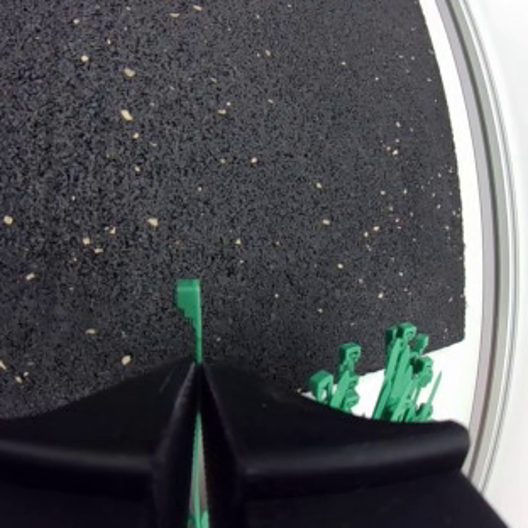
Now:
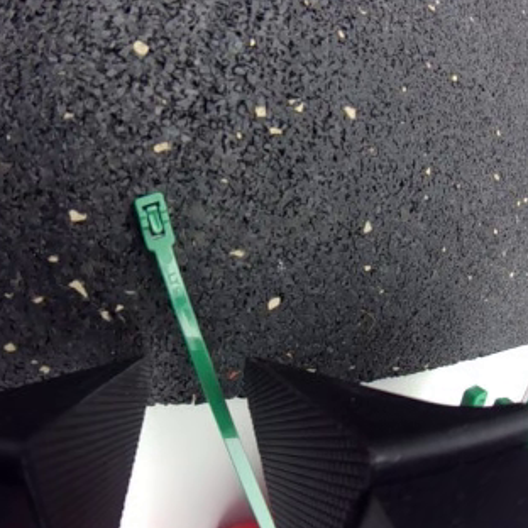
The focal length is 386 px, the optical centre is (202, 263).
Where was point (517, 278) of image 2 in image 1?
[391, 296]
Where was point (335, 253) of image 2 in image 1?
[165, 319]
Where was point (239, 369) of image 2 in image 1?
hidden
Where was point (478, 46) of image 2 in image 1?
[280, 122]
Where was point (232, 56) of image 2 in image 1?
[62, 211]
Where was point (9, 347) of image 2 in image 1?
out of view
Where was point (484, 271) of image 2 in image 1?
[339, 301]
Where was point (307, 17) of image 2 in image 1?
[109, 167]
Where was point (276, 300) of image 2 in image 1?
[128, 357]
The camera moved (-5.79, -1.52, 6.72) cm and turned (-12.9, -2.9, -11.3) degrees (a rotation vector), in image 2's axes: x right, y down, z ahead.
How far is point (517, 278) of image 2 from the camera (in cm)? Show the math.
Same point in image 1: (391, 296)
Lens distortion: too large to triangulate
Estimated depth ≈ 19.8 cm
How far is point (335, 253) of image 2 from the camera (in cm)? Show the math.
Same point in image 1: (165, 319)
Lens distortion: too large to triangulate
Estimated depth ≈ 13.3 cm
